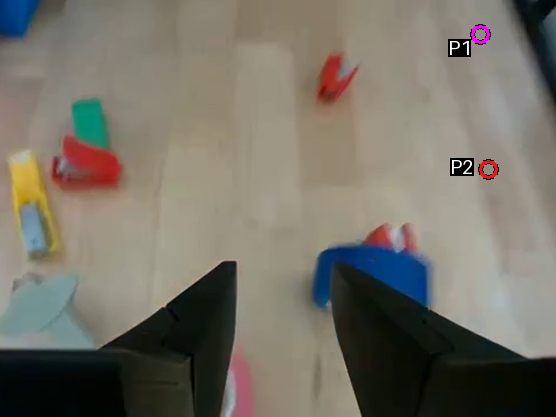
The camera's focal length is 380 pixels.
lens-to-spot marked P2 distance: 0.309 metres
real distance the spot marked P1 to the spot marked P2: 0.159 metres
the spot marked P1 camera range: 0.379 metres
